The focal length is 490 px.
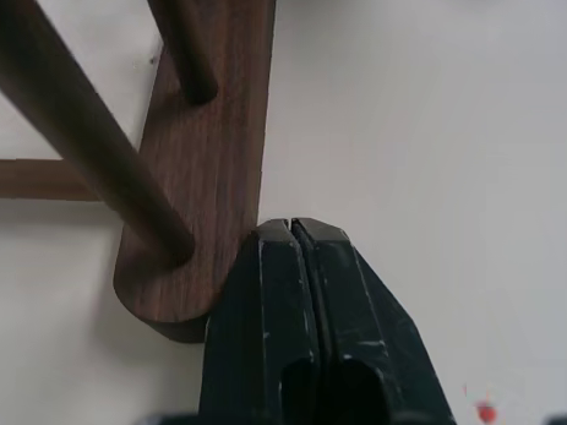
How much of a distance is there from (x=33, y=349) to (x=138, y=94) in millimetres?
71

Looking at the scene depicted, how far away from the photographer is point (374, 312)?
0.226 feet

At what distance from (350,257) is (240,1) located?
0.245 feet

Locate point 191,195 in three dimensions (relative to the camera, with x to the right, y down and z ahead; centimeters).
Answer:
(-1.9, -0.3, 9.6)

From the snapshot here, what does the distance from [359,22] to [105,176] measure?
3.93 inches

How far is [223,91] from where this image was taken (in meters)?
0.107

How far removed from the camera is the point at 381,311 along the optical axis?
0.229ft

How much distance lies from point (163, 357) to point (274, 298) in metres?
0.045

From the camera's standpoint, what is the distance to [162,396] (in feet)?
0.321

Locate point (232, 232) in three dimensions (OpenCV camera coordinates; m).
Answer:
(-0.010, 0.004, 0.091)

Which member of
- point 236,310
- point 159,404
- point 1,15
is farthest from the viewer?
point 159,404

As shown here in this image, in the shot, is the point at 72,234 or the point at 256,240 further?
the point at 72,234

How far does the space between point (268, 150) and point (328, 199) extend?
0.067ft

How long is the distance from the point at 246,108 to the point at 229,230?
2.9 centimetres

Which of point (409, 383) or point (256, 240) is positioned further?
point (256, 240)

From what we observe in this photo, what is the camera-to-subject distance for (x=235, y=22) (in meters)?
0.115

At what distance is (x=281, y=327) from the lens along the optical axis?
65mm

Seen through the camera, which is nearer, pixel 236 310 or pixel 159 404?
pixel 236 310

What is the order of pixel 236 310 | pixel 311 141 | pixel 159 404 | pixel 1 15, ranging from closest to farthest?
pixel 1 15 → pixel 236 310 → pixel 159 404 → pixel 311 141

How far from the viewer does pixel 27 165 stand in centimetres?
10.9

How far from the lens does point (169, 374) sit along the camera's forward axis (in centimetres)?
10.0

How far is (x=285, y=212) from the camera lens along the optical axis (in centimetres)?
11.6

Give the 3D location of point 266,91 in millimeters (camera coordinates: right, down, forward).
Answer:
(-4, -28, 111)
